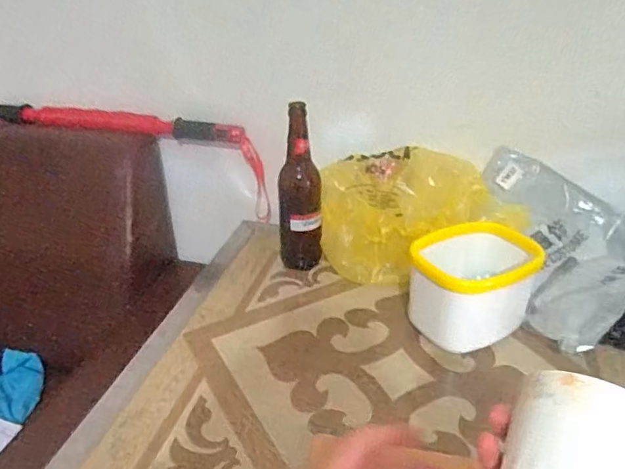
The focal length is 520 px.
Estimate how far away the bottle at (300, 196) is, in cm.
76.7
